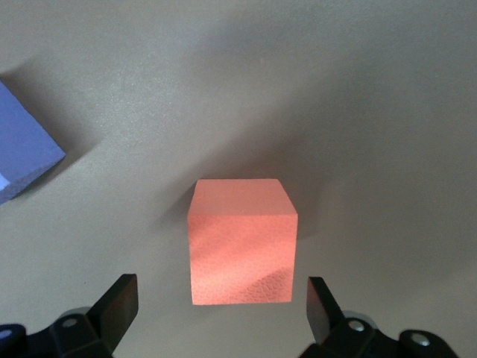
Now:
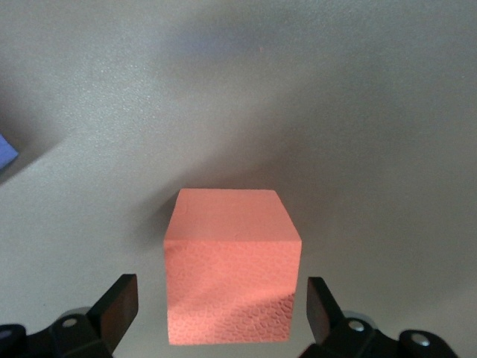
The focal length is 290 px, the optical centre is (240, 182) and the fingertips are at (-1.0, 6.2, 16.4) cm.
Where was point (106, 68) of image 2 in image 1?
[135, 82]
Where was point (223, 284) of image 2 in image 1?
[235, 251]
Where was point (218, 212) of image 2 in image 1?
[229, 195]
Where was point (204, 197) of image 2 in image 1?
[218, 185]
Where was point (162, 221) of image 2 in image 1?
[182, 208]
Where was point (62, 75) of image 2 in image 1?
[100, 89]
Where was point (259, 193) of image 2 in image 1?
[264, 181]
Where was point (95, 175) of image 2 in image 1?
[127, 170]
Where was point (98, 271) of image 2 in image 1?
[129, 253]
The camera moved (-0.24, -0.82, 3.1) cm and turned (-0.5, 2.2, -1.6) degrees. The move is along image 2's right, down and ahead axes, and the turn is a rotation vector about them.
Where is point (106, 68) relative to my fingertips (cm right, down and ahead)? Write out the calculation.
In image 1: (135, 82)
Lens distortion: small
With the camera's turn undone = (135, 82) rotated by (0.5, -2.2, 1.6) degrees = (125, 75)
Disparity in x = 125 − 106 = 19 px
Pixels from centre = 125 − 240 = -115 px
Depth = (focal length × move right − pixels from centre × move ahead) ÷ disparity = (290 × (-0.24) − (-115) × 3.1) ÷ 19 = (-69.6 − (-356.5)) ÷ 19 = 286.9 ÷ 19 = 15.1 cm
Right of the camera = (x − centre x) × depth ÷ focal length = (106 − 240) × 15.1 ÷ 290 = -7.0 cm
Down from the camera = (y − centre y) × depth ÷ focal length = (68 − 182) × 15.1 ÷ 290 = -5.9 cm
Offset = (right, down, depth) − fingertips = (-7.0, -5.9, 15.1) − (-1.0, 6.2, 16.4) = (-6.0, -12.1, -1.3) cm
Would the fingertips close on that exact spot? no
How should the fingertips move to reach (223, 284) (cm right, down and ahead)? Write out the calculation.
In image 1: (235, 251)
Lens distortion: small
With the camera's turn undone = (235, 251) rotated by (0.5, -2.2, 1.6) degrees = (222, 248)
Disparity in y = 248 − 284 = -36 px
Pixels from centre = 248 − 182 = 66 px
Depth = (focal length × move down − pixels from centre × move ahead) ÷ disparity = (290 × (-0.82) − 66 × 3.1) ÷ (-36) = (-237.8 − 204.6) ÷ (-36) = -442.4 ÷ (-36) = 12.3 cm
Right of the camera = (x − centre x) × depth ÷ focal length = (223 − 240) × 12.3 ÷ 290 = -0.7 cm
Down from the camera = (y − centre y) × depth ÷ focal length = (284 − 182) × 12.3 ÷ 290 = 4.3 cm
Offset = (right, down, depth) − fingertips = (-0.7, 4.3, 12.3) − (-1.0, 6.2, 16.4) = (0.3, -1.9, -4.1) cm
Would the fingertips close on that exact spot? no
